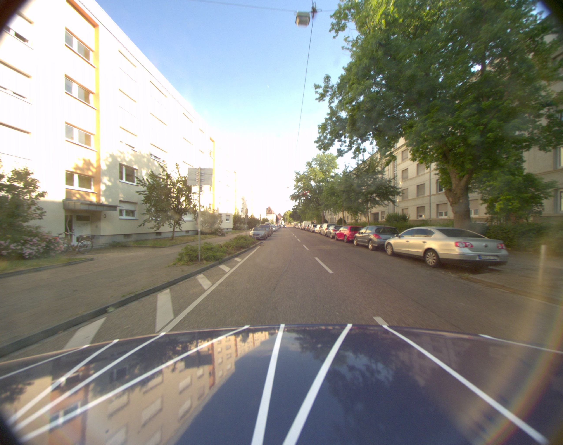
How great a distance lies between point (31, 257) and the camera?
7.67 metres

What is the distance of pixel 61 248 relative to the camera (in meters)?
8.47

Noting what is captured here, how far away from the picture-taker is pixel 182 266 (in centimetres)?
759

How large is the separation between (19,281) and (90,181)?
9785 millimetres

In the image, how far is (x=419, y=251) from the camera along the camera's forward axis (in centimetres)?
741

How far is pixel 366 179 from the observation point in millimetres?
21603

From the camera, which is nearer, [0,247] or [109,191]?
[0,247]

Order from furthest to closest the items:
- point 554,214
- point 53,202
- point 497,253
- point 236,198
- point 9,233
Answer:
point 236,198 → point 554,214 → point 53,202 → point 9,233 → point 497,253

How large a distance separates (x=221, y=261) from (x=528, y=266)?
38.5 ft

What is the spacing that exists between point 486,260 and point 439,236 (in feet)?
4.59

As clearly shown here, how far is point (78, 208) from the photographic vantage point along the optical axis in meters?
11.0

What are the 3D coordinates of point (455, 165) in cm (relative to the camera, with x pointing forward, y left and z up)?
(1064, -935, 305)

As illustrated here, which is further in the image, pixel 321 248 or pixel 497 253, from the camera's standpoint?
pixel 321 248

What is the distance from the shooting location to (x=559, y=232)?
788cm

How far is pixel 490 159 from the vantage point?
9987 millimetres

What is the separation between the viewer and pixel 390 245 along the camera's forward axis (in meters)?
9.38

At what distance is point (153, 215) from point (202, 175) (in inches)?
346

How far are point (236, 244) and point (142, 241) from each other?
30.1ft

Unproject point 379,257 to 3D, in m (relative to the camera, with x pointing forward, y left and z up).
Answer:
(9.80, -4.85, -1.76)

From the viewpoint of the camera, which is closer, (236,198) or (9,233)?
(9,233)

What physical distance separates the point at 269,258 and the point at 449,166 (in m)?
10.6

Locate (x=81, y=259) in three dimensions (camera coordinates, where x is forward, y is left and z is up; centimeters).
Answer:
(925, 924, -172)

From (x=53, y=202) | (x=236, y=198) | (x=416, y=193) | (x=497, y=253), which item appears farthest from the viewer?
(x=236, y=198)
